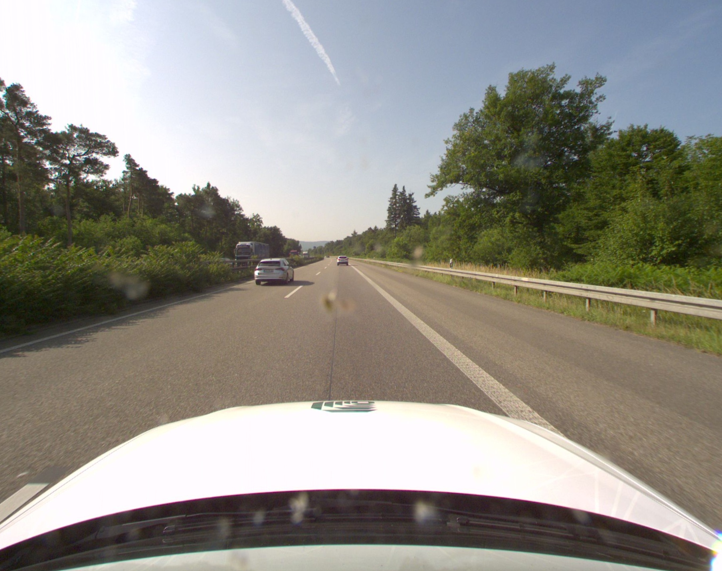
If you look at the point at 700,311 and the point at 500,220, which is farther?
the point at 500,220

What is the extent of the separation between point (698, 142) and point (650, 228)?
21.9 m

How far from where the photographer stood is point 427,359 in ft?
19.6

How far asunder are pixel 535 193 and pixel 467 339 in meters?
24.9

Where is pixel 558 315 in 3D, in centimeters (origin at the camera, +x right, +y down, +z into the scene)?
(492, 72, 1014)

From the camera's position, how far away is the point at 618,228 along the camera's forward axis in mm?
13860

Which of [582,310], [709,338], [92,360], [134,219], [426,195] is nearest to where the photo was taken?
[92,360]

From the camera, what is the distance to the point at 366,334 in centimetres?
770

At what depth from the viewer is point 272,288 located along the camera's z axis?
1904cm

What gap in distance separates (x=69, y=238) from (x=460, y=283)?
165ft

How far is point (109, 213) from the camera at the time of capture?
234ft

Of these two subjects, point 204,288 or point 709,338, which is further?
point 204,288

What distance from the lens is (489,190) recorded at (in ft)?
116

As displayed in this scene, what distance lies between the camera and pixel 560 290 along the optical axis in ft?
36.3

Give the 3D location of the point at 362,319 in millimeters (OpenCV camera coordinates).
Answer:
(0, 805, 9784)

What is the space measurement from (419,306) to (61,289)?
9453mm

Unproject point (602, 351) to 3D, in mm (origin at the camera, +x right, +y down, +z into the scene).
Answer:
(3749, 1001, 6415)

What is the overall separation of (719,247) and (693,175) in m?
16.8

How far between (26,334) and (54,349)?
218 cm

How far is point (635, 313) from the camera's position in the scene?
29.8ft

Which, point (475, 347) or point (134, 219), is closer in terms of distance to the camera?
point (475, 347)

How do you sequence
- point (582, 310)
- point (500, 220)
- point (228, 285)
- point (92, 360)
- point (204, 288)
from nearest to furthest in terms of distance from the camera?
point (92, 360), point (582, 310), point (204, 288), point (228, 285), point (500, 220)

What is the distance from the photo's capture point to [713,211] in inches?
496
